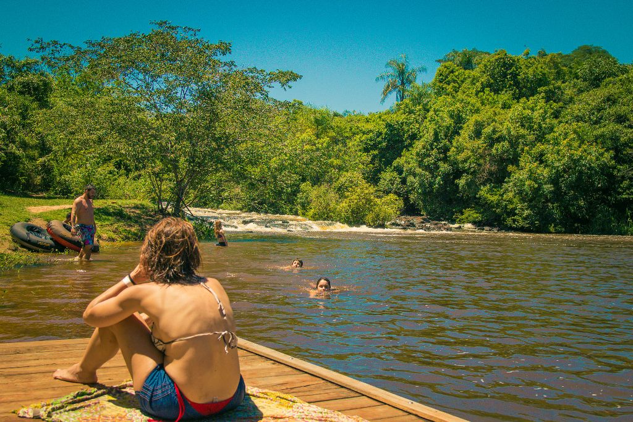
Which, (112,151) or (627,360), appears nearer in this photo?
(627,360)

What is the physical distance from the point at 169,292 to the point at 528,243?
28205 millimetres

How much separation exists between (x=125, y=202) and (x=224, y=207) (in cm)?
2009

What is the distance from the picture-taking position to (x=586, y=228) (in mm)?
37688

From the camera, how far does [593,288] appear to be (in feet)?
44.4

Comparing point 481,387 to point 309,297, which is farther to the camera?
point 309,297

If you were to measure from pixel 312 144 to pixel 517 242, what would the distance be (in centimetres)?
3065

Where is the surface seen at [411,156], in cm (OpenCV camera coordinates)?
(947, -543, 5312)

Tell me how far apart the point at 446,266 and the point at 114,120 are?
16735 millimetres

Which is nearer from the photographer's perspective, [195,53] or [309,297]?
[309,297]

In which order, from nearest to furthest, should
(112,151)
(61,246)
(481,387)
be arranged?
(481,387)
(61,246)
(112,151)

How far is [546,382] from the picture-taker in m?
6.50

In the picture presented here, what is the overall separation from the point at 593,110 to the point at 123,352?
42.1 m

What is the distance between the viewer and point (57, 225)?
1844 cm

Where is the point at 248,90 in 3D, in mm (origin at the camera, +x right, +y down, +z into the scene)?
(-3513, -6200, 27375)

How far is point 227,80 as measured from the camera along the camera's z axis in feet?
87.7

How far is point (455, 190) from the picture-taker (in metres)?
48.7

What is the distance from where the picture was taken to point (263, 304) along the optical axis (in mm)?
10852

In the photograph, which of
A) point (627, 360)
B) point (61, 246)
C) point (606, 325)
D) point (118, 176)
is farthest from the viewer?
point (118, 176)

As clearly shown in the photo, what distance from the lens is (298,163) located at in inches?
1458

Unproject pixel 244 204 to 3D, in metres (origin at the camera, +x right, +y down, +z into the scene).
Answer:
(-6.58, -0.62, 48.66)

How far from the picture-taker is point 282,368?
5.54 m

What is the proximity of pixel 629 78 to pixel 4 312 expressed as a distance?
1802 inches
